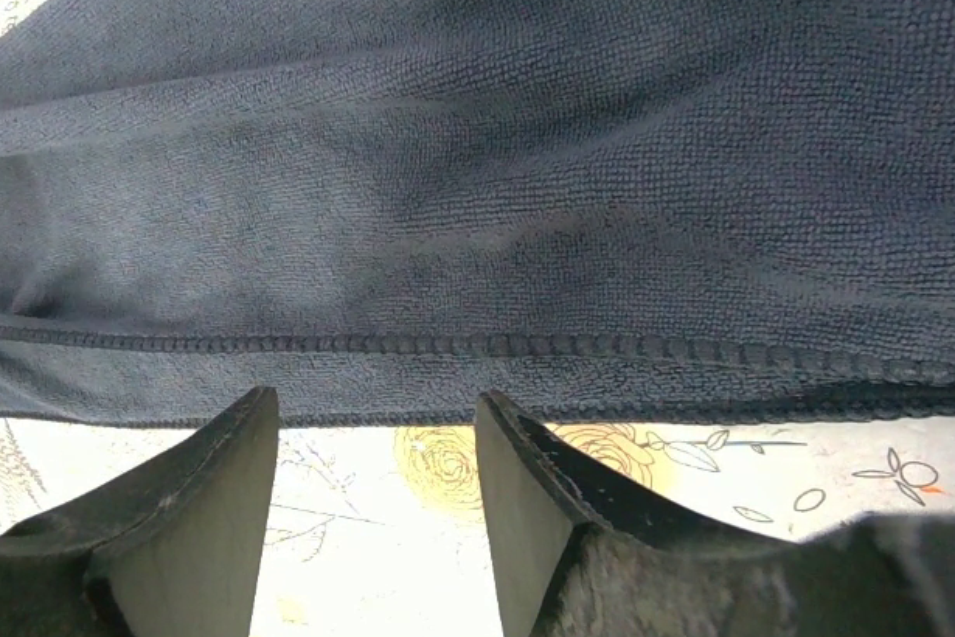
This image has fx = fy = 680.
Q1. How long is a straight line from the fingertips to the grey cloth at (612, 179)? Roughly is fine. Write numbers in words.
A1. sixty-eight millimetres

